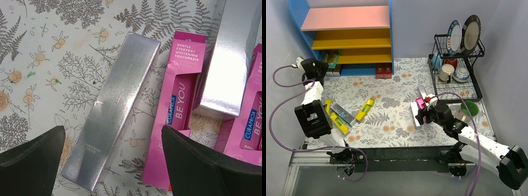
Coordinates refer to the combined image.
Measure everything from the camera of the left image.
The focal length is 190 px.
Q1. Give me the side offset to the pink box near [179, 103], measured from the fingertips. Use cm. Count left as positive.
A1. -7.1

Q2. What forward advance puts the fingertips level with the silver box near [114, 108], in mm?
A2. 41

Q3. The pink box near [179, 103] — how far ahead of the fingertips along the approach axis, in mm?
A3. 52

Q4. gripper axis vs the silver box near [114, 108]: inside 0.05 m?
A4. yes

